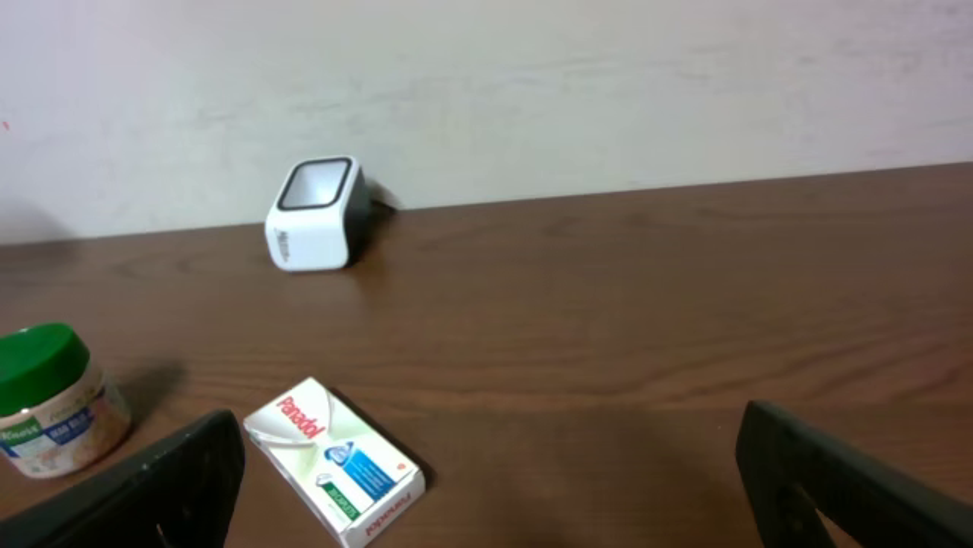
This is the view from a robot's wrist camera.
lateral gap from the gripper to the jar:
26.1cm to the left
the Panadol box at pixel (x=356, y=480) L/R of the gripper:
left
forward gripper travel left to the Panadol box:
11.9cm
Tool tip up/down in camera frame to the Panadol box:
down
